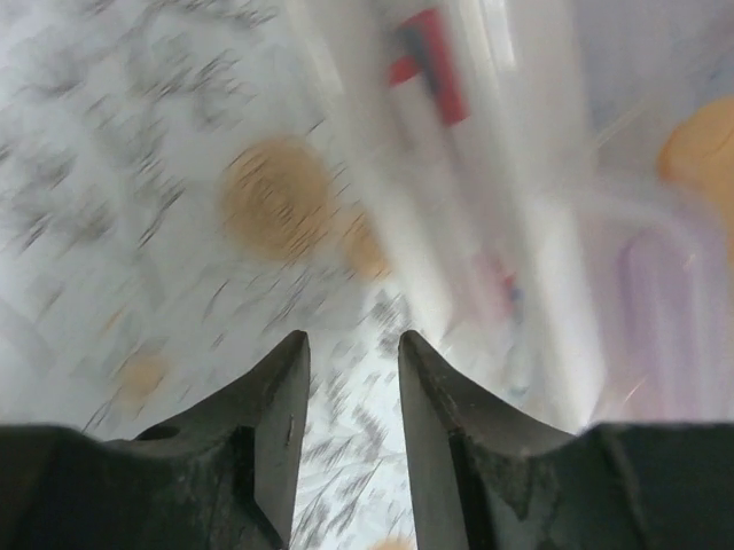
Operator: Tell me whether the spot at pixel <117, 382> is closer to the camera than the cloth at <37, 172>. Answer yes or no.
Robot: no
Operator: What's the depth of the spot at pixel <18, 186> in this frame?
Robot: ~11.6 cm
Operator: Find the distance between the spot at pixel <220, 122> and the camera.
Robot: ~13.9 cm
Operator: Say the depth of the spot at pixel <731, 433>.
Robot: ~3.3 cm
Operator: How far away does the spot at pixel <343, 325> sit from the point where this was shot?
Robot: ~18.2 cm
